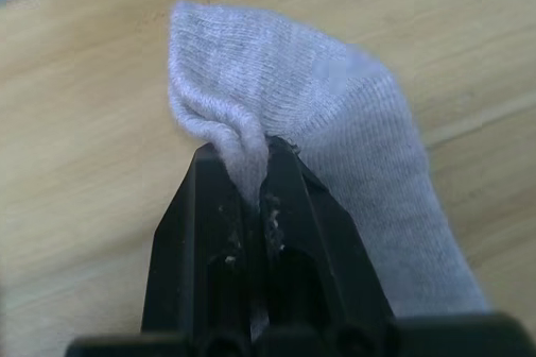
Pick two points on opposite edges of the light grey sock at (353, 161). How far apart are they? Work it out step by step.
Real size ~ 8.4 cm
Endpoints: (172, 22), (453, 238)
Apparent size = sqrt((453 - 172)**2 + (238 - 22)**2) = 354 px
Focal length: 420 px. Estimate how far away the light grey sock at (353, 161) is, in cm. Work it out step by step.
Depth = focal length * real size / apparent size = 420 * 8.4 / 354 = 10.0 cm
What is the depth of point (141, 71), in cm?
13.2
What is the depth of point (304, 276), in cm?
6.4
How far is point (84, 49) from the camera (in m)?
0.138
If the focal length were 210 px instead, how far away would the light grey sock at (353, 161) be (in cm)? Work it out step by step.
Depth = focal length * real size / apparent size = 210 * 8.4 / 354 = 5.0 cm
